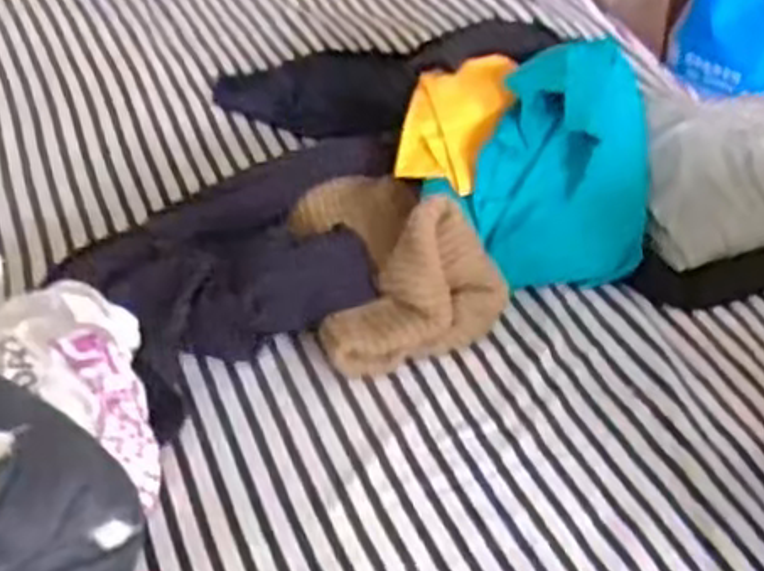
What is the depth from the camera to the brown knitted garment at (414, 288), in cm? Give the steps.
Edges: (333, 179), (394, 370)
Physical size across the line of sight ≈ 17.1 cm
Size in pixels = √((394 - 333)² + (370 - 179)²) = 201 px
Focal length ≈ 1080 px
Depth = focal length · physical size / size in pixels = 1080 · 17.1 / 201 = 91.9 cm
